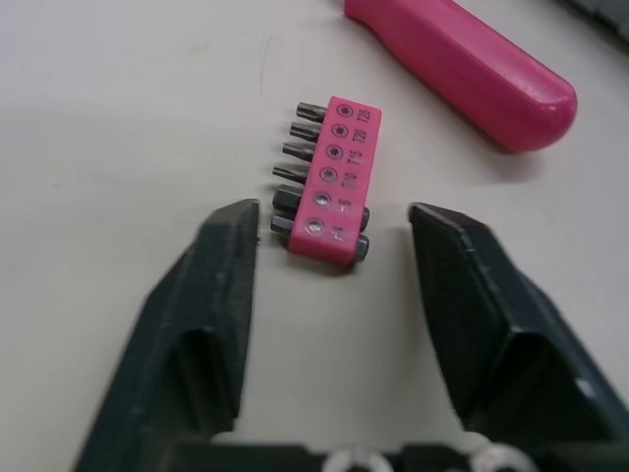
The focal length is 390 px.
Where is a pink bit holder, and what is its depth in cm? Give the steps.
Location: (324, 216)
Opposite edges: (279, 175), (368, 184)
Apparent size = sqrt((368 - 279)^2 + (184 - 175)^2) = 89 px
Actual size ≈ 2.4 cm
Distance = focal length * actual size / apparent size = 390 * 2.4 / 89 = 10.5 cm
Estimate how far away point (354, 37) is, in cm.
14.2
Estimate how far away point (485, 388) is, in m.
0.07
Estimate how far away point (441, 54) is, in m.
0.12
